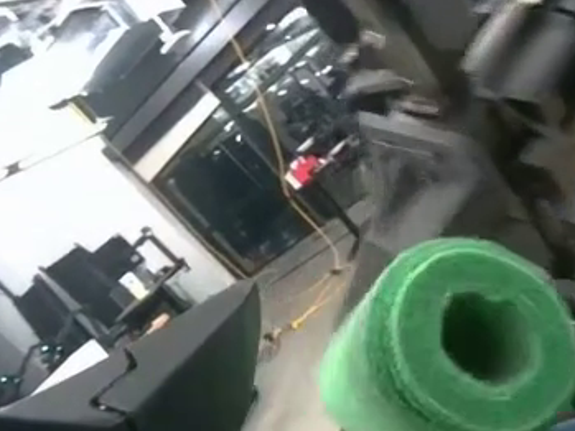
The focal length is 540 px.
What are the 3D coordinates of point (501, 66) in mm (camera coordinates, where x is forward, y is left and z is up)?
(175, -74, 52)

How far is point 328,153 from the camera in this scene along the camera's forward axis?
4108 millimetres

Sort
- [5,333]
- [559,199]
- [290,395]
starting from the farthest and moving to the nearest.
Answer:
[5,333] → [290,395] → [559,199]

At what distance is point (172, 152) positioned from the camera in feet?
16.065

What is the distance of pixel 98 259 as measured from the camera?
165.13 inches

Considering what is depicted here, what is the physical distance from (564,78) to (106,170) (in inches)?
200.63

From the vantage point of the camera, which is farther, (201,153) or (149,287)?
(201,153)

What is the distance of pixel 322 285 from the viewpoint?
4236 millimetres

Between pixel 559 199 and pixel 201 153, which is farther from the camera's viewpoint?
pixel 201 153

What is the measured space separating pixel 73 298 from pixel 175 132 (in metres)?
1.698

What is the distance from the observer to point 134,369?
0.233 feet

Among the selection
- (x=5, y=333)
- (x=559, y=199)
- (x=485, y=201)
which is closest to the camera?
(x=485, y=201)

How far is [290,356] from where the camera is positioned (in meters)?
3.651

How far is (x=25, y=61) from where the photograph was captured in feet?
13.712

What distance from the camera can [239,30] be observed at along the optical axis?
4.426 meters

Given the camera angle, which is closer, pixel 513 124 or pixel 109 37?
pixel 513 124

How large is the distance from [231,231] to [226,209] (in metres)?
0.203

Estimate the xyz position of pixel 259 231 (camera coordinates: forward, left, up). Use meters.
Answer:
(4.881, 0.233, -0.140)

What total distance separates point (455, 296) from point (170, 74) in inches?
192.09

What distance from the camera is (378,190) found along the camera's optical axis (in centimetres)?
19.7

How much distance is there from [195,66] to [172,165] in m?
0.899

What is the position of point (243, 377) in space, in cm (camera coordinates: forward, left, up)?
(9.6, 0.7, -2.8)

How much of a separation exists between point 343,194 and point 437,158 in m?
4.357
